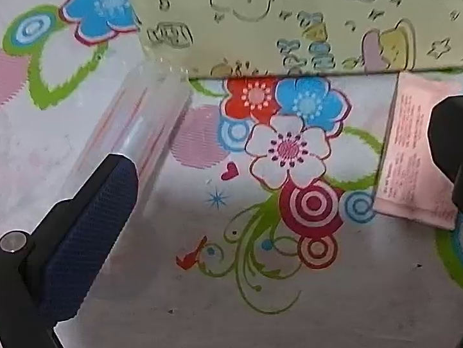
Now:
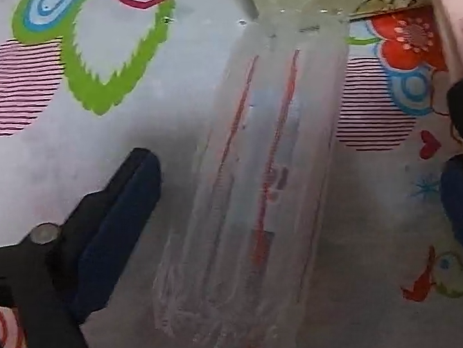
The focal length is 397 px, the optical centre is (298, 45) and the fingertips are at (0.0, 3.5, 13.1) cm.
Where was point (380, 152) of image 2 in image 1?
[194, 168]
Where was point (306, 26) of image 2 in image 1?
[161, 77]
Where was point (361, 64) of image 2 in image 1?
[207, 109]
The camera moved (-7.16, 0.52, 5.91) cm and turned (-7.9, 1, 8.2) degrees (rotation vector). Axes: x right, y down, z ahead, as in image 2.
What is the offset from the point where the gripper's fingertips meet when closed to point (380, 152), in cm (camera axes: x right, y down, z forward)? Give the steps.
Match in image 1: (194, 168)
Lens distortion: large, but it has little effect on this depth
With the camera's turn undone = (194, 168) rotated by (7.9, -1, -8.2) degrees = (205, 124)
Shift in x = 205 - 380 = -175 px
Pixels from centre = 205 - 298 = -93 px
Depth = (focal length · move right - pixels from centre · move ahead) / shift = (397 · (-7.16) - (-93) · 5.91) / (-175) = (-2842.52 - (-549.63)) / (-175) = -2292.89 / (-175) = 13.1 cm
Right of the camera ≈ 2.8 cm
Down from the camera ≈ 3.7 cm
From the fingertips = (right, down, depth) - fingertips = (2.8, 3.7, 13.1) - (0.0, 3.5, 13.1) = (2.8, 0.2, 0.0) cm
Between the fingers? maybe
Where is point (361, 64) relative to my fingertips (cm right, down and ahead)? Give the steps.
Match in image 1: (207, 109)
Lens distortion: small
With the camera's turn undone = (207, 109) rotated by (7.9, -1, -8.2) degrees = (207, 67)
Shift in x = 207 - 361 = -154 px
Pixels from centre = 207 - 298 = -91 px
Depth = (focal length · move right - pixels from centre · move ahead) / shift = (397 · (-7.16) - (-91) · 5.91) / (-154) = (-2842.52 - (-537.81)) / (-154) = -2304.71 / (-154) = 15.0 cm
Right of the camera = (x - centre x) · depth / focal length = (361 - 298) · 15.0 / 397 = 2.4 cm
Down from the camera = (y - centre y) · depth / focal length = (64 - 45) · 15.0 / 397 = 0.7 cm
From the fingertips = (right, down, depth) - fingertips = (2.4, 0.7, 15.0) - (0.0, 3.5, 13.1) = (2.4, -2.8, 1.9) cm
Between the fingers? no
